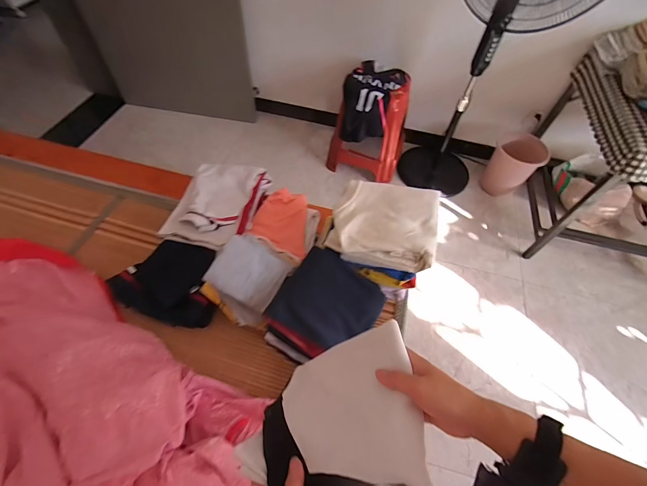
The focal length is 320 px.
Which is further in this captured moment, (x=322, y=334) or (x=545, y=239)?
(x=545, y=239)

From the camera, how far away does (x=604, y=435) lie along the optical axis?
111.6 centimetres

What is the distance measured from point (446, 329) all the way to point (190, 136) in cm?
170.5

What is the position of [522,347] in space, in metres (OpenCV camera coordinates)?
(0.799, 0.420, 1.274)

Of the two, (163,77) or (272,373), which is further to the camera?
(163,77)

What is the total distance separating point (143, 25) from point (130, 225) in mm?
1430

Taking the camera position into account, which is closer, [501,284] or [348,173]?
[501,284]

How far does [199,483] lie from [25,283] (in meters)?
0.63

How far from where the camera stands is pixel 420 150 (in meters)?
1.99

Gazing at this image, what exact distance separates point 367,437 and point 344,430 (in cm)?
2.7

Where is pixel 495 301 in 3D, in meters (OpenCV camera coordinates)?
(0.767, 0.260, 1.414)

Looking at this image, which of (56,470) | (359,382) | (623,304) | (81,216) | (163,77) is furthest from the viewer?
(163,77)

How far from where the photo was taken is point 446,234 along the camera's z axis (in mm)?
1608

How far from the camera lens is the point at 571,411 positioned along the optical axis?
1.16 m

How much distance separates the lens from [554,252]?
1.54 m

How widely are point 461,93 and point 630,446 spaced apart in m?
1.52

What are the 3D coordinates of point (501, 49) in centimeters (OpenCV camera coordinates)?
(101.9, -110.4, 182.0)

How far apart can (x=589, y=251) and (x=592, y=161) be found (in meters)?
0.44

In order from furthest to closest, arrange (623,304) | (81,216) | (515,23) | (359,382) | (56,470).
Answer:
(623,304), (515,23), (81,216), (56,470), (359,382)

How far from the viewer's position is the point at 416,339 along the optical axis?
4.185ft

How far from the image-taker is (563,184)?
1716 millimetres

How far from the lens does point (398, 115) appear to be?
60.30 inches

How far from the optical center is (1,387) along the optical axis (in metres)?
0.61
